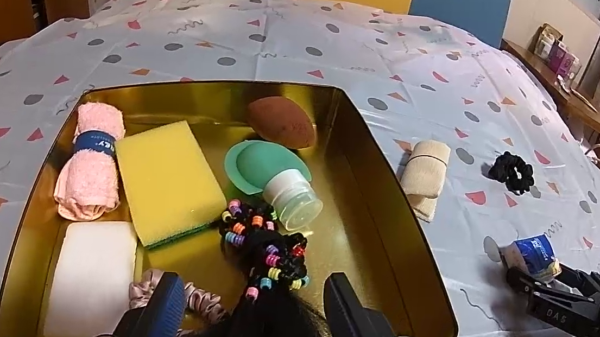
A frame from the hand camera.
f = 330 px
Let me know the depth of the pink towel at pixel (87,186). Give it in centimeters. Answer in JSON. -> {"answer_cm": 23.7}
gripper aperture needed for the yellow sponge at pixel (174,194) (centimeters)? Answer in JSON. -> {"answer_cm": 6.8}
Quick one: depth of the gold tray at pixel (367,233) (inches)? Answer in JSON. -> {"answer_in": 10.8}
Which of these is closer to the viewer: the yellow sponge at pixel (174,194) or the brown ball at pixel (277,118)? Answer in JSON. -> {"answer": "yellow sponge"}
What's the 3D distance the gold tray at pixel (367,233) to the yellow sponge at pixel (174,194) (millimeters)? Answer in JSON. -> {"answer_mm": 164}
